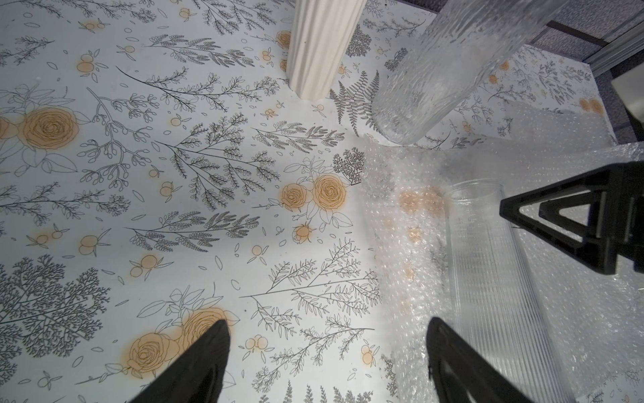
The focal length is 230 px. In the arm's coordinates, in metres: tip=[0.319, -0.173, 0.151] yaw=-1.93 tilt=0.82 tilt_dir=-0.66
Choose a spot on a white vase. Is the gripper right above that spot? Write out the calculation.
White vase: pixel (325, 21)
Spot straight below the gripper: (284, 299)
Error right in the image ~ 0.011 m
Error up in the image ~ 0.210 m
Image right, in the arm's axes = (cos(yaw), sin(yaw)) = (cos(-1.93), sin(-1.93)) = (-0.352, -0.936)
Image up, in the arm's axes = (-sin(yaw), cos(yaw)) = (0.936, -0.352)
Move = error right * image right + error up * image up = 0.011 * (-0.352, -0.936) + 0.210 * (0.936, -0.352) = (0.193, -0.084) m
New position = tip + move = (0.319, -0.173) + (0.193, -0.084) = (0.512, -0.257) m
Length of the move = sqrt(0.193**2 + (-0.084)**2) = 0.210 m
Lined up (within 0.02 m)? 0.210 >= 0.02, so no
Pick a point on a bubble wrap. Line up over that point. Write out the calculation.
Bubble wrap: pixel (591, 304)
Spot straight below the gripper: (284, 299)
Error right in the image ~ 0.418 m
Error up in the image ~ -0.017 m
Image right, in the arm's axes = (cos(yaw), sin(yaw)) = (cos(-1.93), sin(-1.93)) = (-0.352, -0.936)
Image up, in the arm's axes = (-sin(yaw), cos(yaw)) = (0.936, -0.352)
Move = error right * image right + error up * image up = 0.418 * (-0.352, -0.936) + (-0.017) * (0.936, -0.352) = (-0.163, -0.385) m
New position = tip + move = (0.319, -0.173) + (-0.163, -0.385) = (0.156, -0.558) m
Length of the move = sqrt((-0.163)**2 + (-0.385)**2) = 0.418 m
Already lined up (within 0.02 m)? 0.418 >= 0.02, so no
